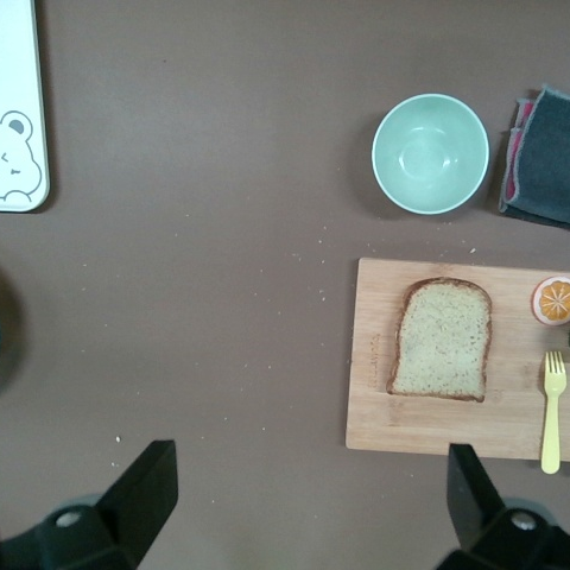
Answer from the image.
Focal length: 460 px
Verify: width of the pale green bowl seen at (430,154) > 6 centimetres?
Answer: yep
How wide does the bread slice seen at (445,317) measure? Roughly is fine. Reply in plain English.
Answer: roughly 11 centimetres
